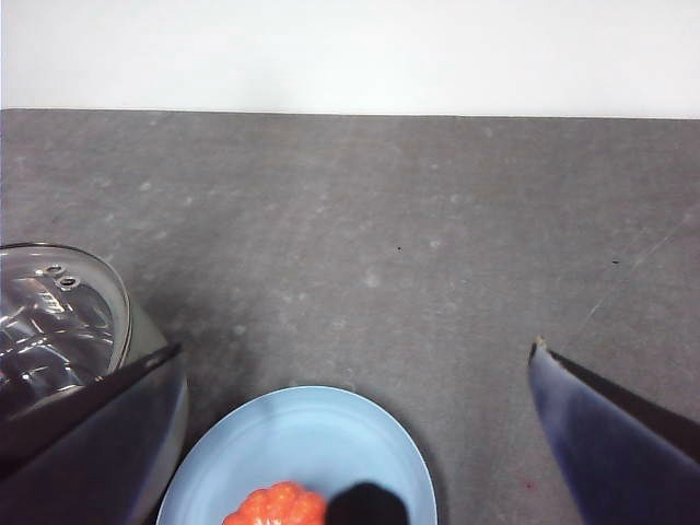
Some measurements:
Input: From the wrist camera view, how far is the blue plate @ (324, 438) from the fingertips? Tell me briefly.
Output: 296 millimetres away.
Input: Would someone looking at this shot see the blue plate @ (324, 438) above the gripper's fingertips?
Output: No.
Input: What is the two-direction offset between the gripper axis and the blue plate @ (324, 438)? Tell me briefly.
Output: You'd move 28 millimetres to the left and 208 millimetres down.
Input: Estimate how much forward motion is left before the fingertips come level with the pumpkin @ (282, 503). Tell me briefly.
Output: 126 millimetres or so.
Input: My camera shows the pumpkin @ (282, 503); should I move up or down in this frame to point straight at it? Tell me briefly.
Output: In the picture, down.
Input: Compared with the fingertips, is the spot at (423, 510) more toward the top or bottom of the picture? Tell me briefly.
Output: The spot at (423, 510) is closer to the bottom edge than the fingertips.
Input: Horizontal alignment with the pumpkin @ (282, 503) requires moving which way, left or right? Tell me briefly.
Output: Confirmed: left.
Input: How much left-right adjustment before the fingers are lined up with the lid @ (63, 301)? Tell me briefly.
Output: Roughly 237 millimetres to the left.
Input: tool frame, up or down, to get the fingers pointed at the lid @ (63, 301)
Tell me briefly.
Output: Shift down.
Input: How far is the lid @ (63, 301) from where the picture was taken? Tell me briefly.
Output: The depth is 400 millimetres.
